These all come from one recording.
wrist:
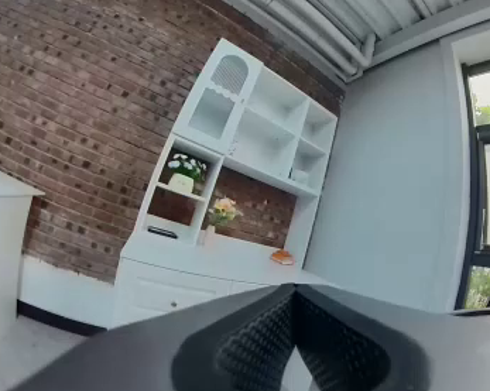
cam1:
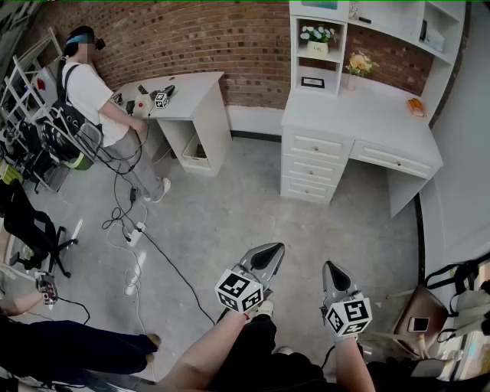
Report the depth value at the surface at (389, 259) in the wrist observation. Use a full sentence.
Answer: The depth at the surface at (389, 259) in the wrist observation is 110.5 cm.
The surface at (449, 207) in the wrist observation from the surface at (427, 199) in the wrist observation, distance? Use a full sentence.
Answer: The surface at (449, 207) in the wrist observation and the surface at (427, 199) in the wrist observation sit about 15.1 cm from each other.
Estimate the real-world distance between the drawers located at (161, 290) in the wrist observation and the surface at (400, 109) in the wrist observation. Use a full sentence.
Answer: The real-world distance between the drawers located at (161, 290) in the wrist observation and the surface at (400, 109) in the wrist observation is approximately 189.0 cm.
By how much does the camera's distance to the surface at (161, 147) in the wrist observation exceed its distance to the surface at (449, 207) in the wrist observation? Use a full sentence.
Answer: The depth offset of the surface at (161, 147) in the wrist observation relative to the surface at (449, 207) in the wrist observation is 47.5 cm.
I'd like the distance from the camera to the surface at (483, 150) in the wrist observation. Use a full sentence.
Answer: The surface at (483, 150) in the wrist observation appears at a camera distance of 87.1 cm.
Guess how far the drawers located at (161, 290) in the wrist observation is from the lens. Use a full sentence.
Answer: Measured from the camera, the drawers located at (161, 290) in the wrist observation is 70.1 cm away.
